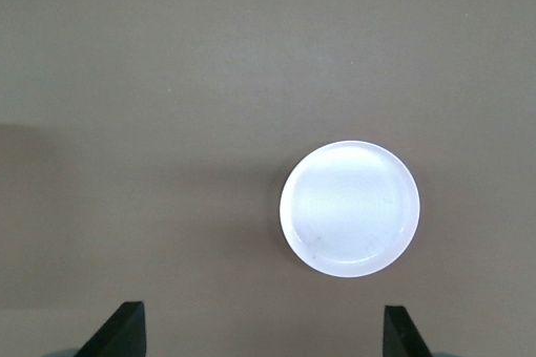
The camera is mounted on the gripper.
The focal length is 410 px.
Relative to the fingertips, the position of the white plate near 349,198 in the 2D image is higher.
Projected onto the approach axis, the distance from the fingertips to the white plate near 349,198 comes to 38 cm.
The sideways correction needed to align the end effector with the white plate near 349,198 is 9 cm to the right.
